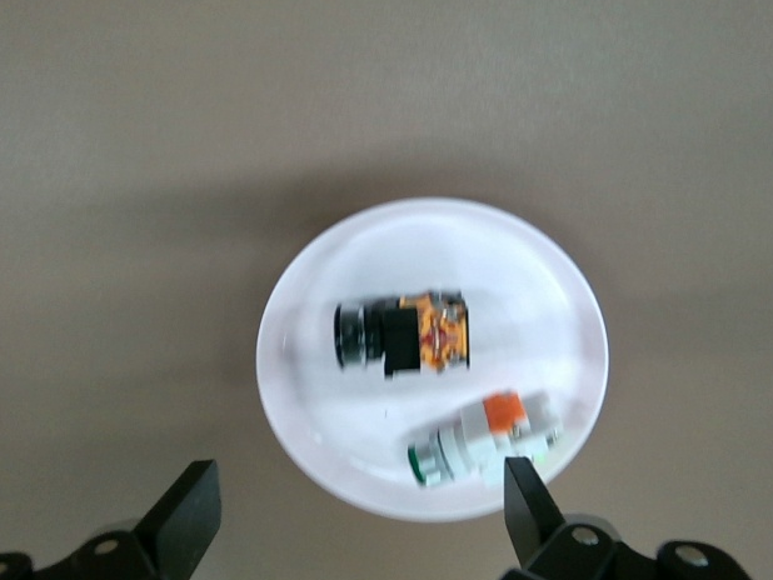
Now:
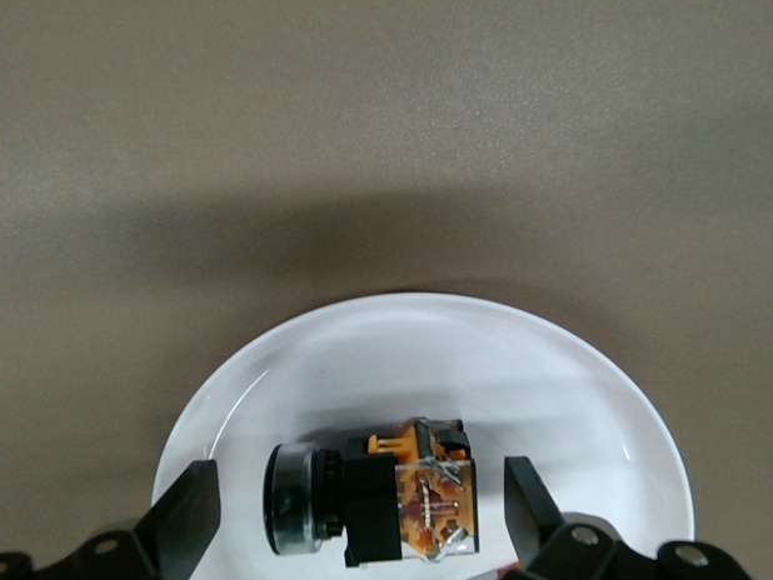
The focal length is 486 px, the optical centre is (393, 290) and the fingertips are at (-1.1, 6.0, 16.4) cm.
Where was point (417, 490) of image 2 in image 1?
[431, 327]
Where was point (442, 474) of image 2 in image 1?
[447, 315]
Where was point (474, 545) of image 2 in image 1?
[467, 362]
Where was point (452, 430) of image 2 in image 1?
[454, 296]
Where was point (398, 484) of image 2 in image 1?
[419, 323]
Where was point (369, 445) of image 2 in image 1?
[400, 302]
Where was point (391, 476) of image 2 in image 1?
[414, 319]
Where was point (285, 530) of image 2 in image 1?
[348, 351]
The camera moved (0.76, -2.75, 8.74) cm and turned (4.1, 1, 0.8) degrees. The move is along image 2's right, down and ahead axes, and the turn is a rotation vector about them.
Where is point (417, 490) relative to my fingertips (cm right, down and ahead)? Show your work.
Match in image 1: (431, 327)
Lens distortion: small
Corrected for the turn = (431, 327) rotated by (-4.1, -1, -0.8) degrees = (424, 362)
Shift in y = 362 - 490 = -128 px
Pixels from centre = 362 - 290 = 72 px
Depth = (focal length * move down - pixels from centre * move ahead) / shift = (486 * (-2.75) - 72 * 8.74) / (-128) = (-1336.5 - 629.28) / (-128) = -1965.78 / (-128) = 15.4 cm
Right of the camera = (x - centre x) * depth / focal length = (417 - 393) * 15.4 / 486 = 0.8 cm
Down from the camera = (y - centre y) * depth / focal length = (490 - 290) * 15.4 / 486 = 6.3 cm
Offset = (right, down, depth) - fingertips = (0.8, 6.3, 15.4) - (-1.1, 6.0, 16.4) = (1.9, 0.3, -1.0) cm
Would closing now pinch that exact spot? yes
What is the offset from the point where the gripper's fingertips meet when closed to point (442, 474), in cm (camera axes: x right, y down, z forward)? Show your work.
Match in image 1: (447, 315)
Lens distortion: small
Corrected for the turn = (447, 315) rotated by (-4.1, -1, -0.8) degrees = (439, 349)
Shift in y = 349 - 474 = -125 px
Pixels from centre = 349 - 290 = 59 px
Depth = (focal length * move down - pixels from centre * move ahead) / shift = (486 * (-2.75) - 59 * 8.74) / (-125) = (-1336.5 - 515.66) / (-125) = -1852.16 / (-125) = 14.8 cm
Right of the camera = (x - centre x) * depth / focal length = (442 - 393) * 14.8 / 486 = 1.5 cm
Down from the camera = (y - centre y) * depth / focal length = (474 - 290) * 14.8 / 486 = 5.6 cm
Offset = (right, down, depth) - fingertips = (1.5, 5.6, 14.8) - (-1.1, 6.0, 16.4) = (2.6, -0.4, -1.6) cm
Would closing now pinch that exact spot? maybe
